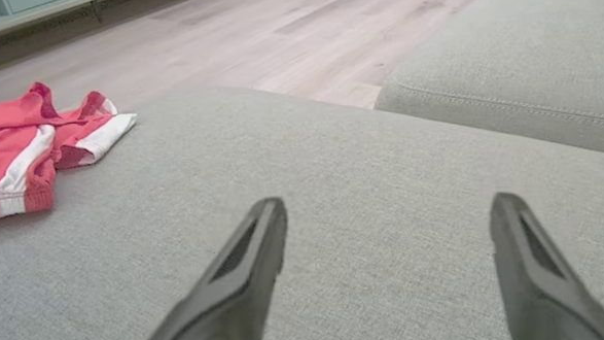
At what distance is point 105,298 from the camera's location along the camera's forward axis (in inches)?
13.70

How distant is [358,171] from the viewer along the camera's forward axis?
1.364 ft

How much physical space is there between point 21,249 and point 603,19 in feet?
2.402

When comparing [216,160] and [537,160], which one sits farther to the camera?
[216,160]

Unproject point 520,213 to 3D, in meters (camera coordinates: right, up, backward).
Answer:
(0.042, -0.008, -0.092)

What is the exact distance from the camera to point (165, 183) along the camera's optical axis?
45.2 centimetres

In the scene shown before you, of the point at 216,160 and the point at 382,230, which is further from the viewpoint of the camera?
the point at 216,160

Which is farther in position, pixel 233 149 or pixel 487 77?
pixel 487 77

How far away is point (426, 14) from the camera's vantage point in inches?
79.06

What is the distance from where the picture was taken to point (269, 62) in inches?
70.13

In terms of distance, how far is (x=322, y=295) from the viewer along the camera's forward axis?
30.6cm

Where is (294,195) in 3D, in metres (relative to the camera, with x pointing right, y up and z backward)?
(-0.005, -0.020, -0.400)

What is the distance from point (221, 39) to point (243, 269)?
80.75 inches

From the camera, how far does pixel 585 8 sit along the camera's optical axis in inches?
27.61

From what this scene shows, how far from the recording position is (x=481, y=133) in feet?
1.547

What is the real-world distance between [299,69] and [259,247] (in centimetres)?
162.3

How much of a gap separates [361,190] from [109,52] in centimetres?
196.3

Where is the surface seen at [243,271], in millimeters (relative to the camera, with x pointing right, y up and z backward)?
(-10, -17, -88)

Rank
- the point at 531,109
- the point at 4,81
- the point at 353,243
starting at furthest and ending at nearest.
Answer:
1. the point at 4,81
2. the point at 531,109
3. the point at 353,243

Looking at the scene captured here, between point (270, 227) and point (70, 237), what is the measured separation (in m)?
0.358

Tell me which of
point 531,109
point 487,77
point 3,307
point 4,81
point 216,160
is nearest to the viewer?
point 3,307

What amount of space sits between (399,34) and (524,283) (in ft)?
6.164

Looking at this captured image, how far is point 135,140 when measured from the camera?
1.797 ft
